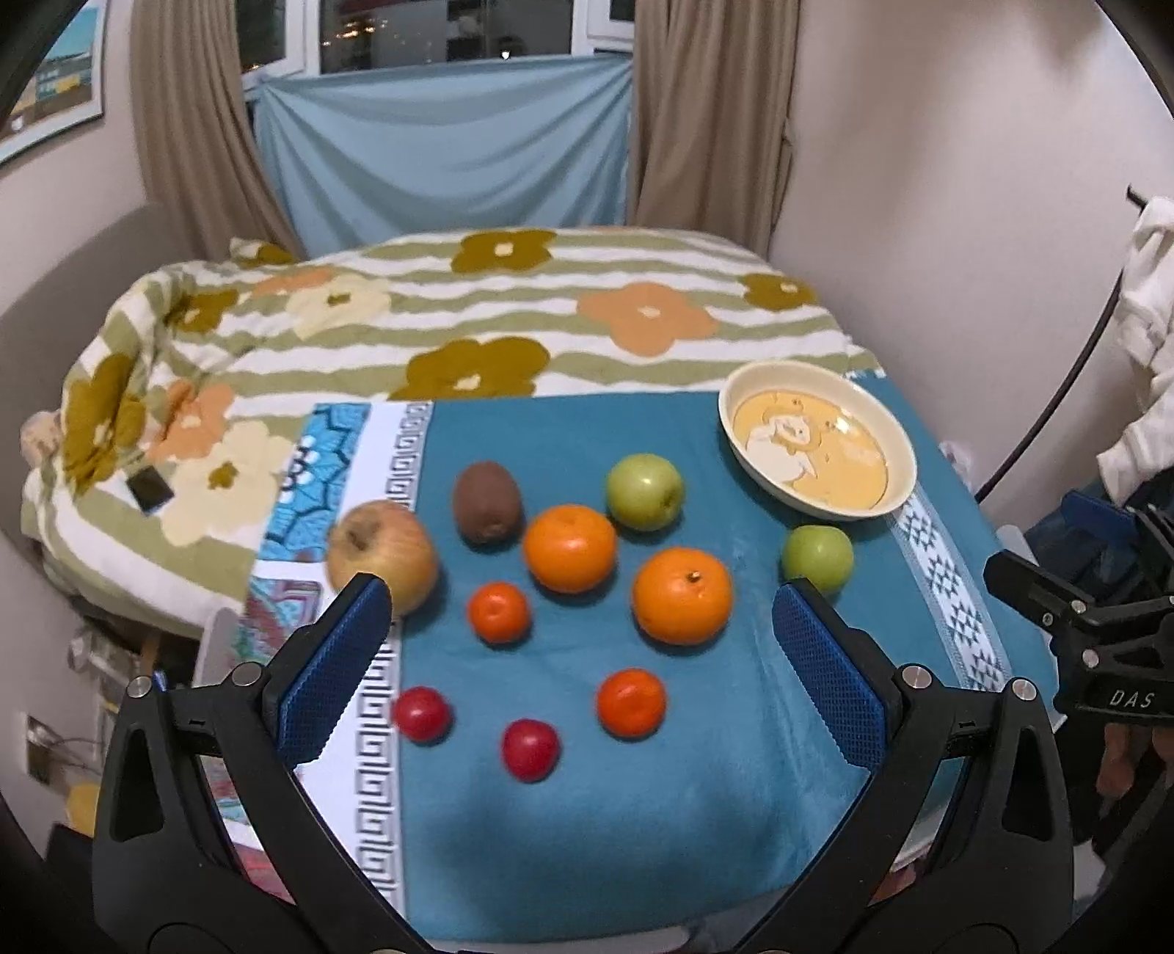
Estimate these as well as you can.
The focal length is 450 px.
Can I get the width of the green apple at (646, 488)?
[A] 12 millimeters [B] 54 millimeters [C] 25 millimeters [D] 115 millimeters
B
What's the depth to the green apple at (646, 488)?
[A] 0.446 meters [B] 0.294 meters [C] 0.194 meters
B
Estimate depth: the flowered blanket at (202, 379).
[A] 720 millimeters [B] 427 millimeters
A
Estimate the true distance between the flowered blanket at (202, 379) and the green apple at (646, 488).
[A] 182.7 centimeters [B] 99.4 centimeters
B
